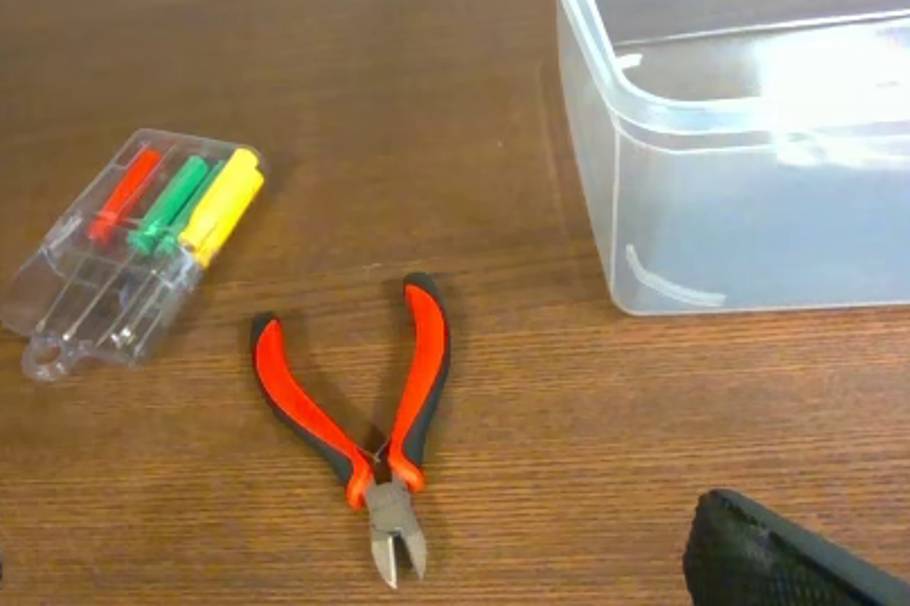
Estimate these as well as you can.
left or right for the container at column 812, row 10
Right, judging by the image.
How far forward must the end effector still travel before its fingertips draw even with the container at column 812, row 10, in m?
About 0.272 m.
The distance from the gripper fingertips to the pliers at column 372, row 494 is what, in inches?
It's 5.1 in.
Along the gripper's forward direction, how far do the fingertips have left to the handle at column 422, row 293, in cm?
Looks like 16.3 cm.
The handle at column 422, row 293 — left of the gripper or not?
No
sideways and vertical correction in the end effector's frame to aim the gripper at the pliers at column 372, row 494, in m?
Go 0.009 m right and 0.084 m down.
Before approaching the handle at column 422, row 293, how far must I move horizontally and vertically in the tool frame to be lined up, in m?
The gripper should go 0.028 m right and 0.050 m down.
